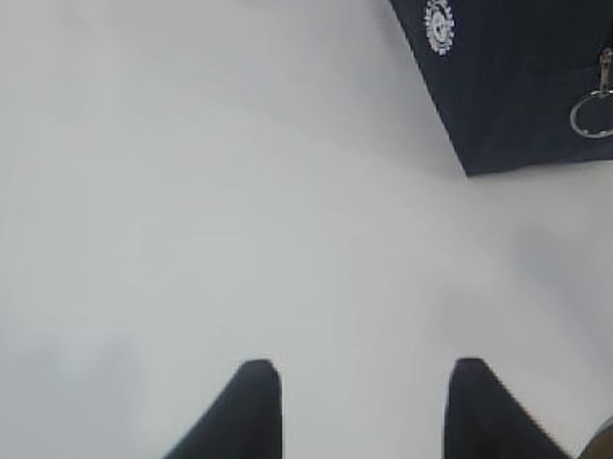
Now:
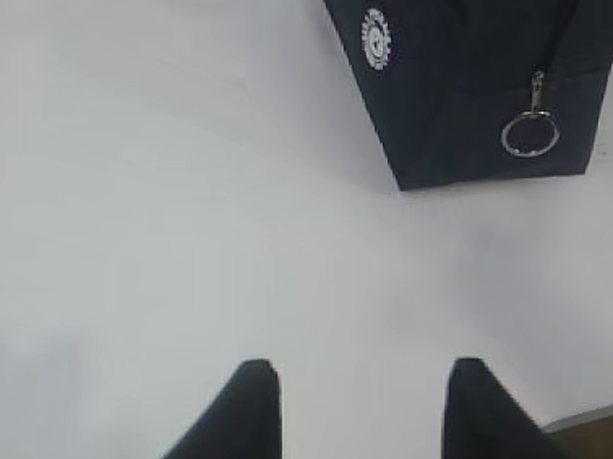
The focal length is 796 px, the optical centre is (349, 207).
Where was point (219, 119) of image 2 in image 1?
[284, 109]
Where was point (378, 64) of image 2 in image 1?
[442, 49]
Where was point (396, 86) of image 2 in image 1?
[460, 71]
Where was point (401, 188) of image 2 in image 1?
[468, 175]
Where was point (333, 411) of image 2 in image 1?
[403, 394]
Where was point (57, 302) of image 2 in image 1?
[133, 289]
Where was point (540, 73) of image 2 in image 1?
[609, 51]
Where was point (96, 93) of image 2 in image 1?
[165, 87]
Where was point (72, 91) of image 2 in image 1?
[142, 86]
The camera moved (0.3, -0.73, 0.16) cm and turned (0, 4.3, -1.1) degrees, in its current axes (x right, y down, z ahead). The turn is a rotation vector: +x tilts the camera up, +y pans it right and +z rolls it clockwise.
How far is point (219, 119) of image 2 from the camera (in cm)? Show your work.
Match in image 1: (284, 109)
Lens distortion: small
Corrected for the turn = (284, 109) rotated by (0, -4.3, 1.1) degrees = (225, 106)
Disparity in y = 106 - 119 = -13 px
Pixels from centre = 106 - 207 = -101 px
Depth = (focal length * move down - pixels from centre * move ahead) / disparity = (796 * (-0.73) - (-101) * 0.16) / (-13) = (-581.08 - (-16.16)) / (-13) = -564.92 / (-13) = 43.5 cm
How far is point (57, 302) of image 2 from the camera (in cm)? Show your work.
Match in image 1: (133, 289)
Lens distortion: small
Corrected for the turn = (133, 289) rotated by (0, -4.3, 1.1) degrees = (66, 286)
Disparity in y = 286 - 302 = -16 px
Pixels from centre = 286 - 207 = 79 px
Depth = (focal length * move down - pixels from centre * move ahead) / disparity = (796 * (-0.73) - 79 * 0.16) / (-16) = (-581.08 - 12.64) / (-16) = -593.72 / (-16) = 37.1 cm
